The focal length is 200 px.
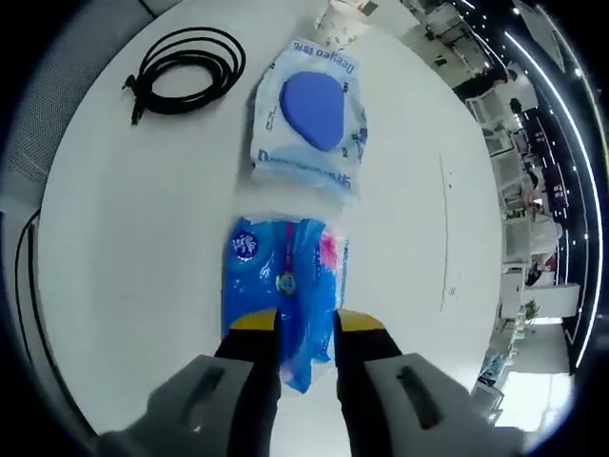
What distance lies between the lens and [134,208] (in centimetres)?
11.5

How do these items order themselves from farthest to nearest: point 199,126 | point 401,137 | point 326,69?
point 401,137
point 326,69
point 199,126

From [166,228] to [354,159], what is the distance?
18.6cm

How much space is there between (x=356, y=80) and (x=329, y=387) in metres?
0.38

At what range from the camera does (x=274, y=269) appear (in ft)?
0.47

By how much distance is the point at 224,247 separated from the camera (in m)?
0.15

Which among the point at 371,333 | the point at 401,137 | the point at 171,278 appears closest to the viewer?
the point at 371,333

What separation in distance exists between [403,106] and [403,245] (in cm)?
24.8

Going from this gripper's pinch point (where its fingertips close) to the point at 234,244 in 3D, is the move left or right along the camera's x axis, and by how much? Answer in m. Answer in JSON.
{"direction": "left", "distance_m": 0.064}

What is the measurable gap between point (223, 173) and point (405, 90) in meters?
0.38

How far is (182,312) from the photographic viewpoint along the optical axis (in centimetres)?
12.3

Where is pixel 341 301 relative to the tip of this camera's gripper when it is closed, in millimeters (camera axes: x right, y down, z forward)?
(21, 19, 56)

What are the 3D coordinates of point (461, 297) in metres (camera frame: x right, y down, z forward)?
(0.316, 0.150, 0.302)

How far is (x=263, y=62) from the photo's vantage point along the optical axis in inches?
7.00

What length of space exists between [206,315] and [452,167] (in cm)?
48.0

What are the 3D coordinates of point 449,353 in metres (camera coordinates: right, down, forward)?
(0.298, 0.272, 0.276)

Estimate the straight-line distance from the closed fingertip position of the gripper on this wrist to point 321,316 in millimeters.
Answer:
11

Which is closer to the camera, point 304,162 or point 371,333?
point 371,333

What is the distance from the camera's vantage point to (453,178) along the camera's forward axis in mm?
328

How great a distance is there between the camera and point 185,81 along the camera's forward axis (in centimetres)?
13.8

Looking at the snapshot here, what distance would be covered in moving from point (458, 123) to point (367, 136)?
475 millimetres

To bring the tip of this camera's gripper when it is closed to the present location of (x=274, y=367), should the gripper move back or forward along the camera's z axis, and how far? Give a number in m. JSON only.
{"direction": "back", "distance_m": 0.058}

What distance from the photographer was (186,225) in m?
0.13

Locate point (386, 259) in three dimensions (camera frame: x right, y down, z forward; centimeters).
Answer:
(9.0, 4.0, 21.5)

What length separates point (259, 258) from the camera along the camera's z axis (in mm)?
141

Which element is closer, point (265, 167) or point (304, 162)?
point (265, 167)
